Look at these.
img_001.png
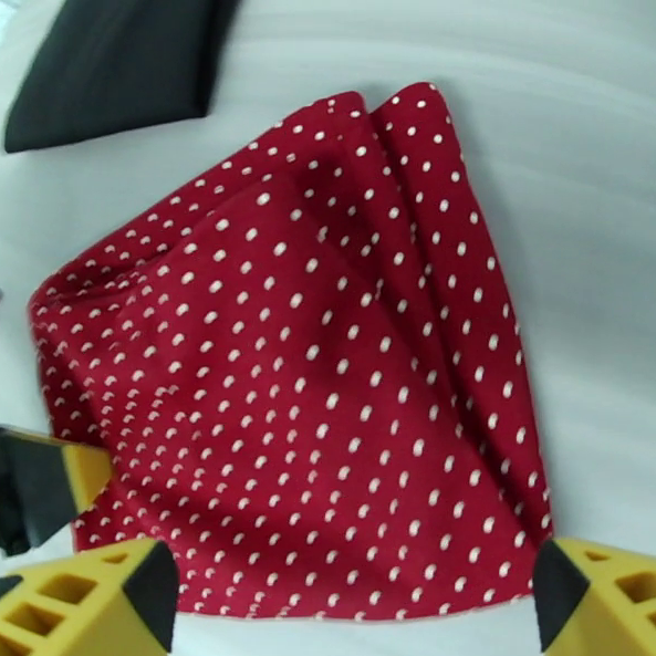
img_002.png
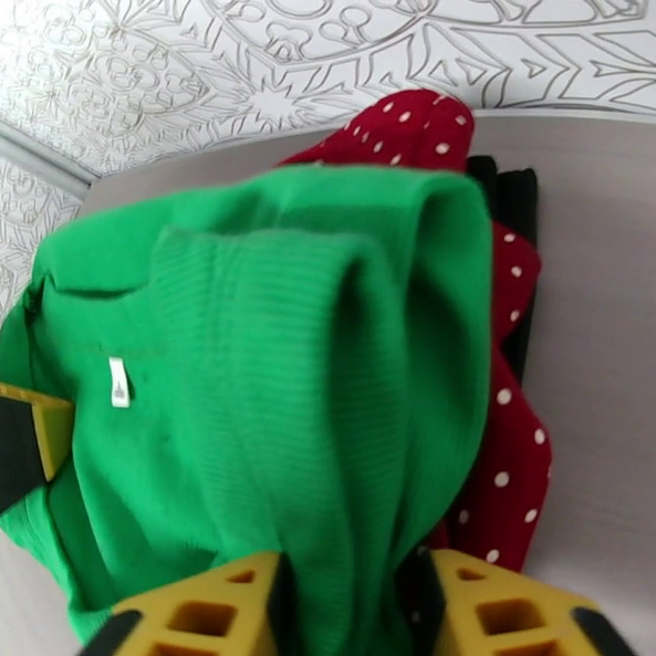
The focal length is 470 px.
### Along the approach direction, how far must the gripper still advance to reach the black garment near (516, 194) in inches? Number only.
3

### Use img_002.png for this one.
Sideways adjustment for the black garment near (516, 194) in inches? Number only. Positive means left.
-2

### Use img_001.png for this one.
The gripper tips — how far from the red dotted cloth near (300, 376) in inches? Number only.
4

